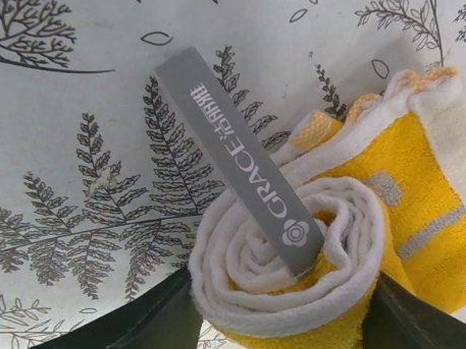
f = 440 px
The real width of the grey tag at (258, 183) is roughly 12 millimetres.
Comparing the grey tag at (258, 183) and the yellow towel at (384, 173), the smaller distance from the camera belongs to the grey tag.
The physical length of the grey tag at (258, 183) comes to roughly 61 millimetres.
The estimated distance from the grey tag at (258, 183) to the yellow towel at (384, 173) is 45 millimetres.
